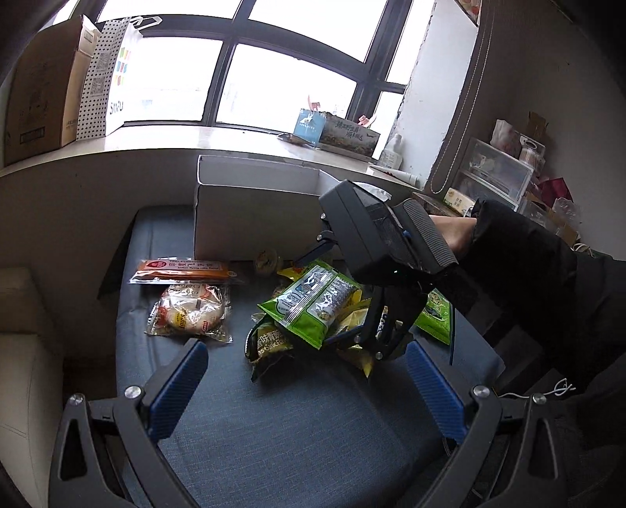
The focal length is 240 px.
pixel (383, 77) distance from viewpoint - 91.4 centimeters.
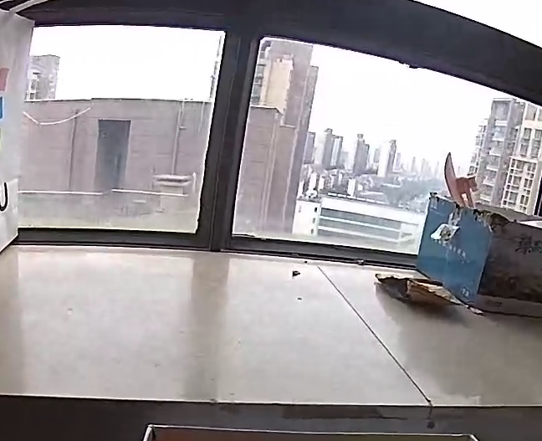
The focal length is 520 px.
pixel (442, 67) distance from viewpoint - 96.2 centimeters.
